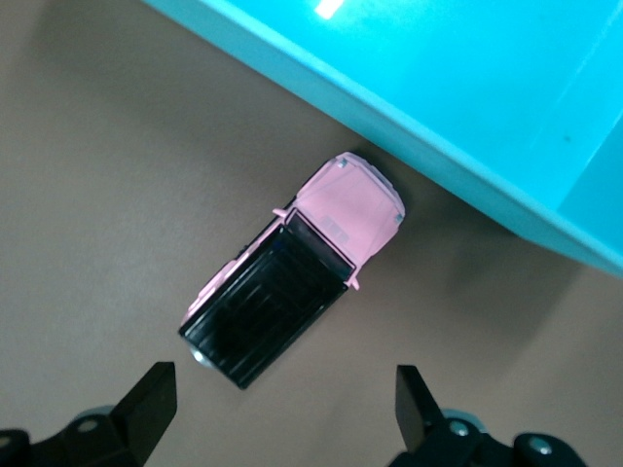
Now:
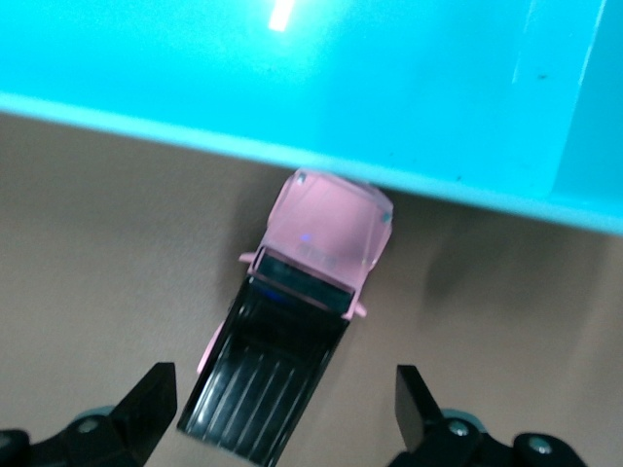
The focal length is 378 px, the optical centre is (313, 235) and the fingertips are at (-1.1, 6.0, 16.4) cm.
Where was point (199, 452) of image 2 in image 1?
[185, 359]
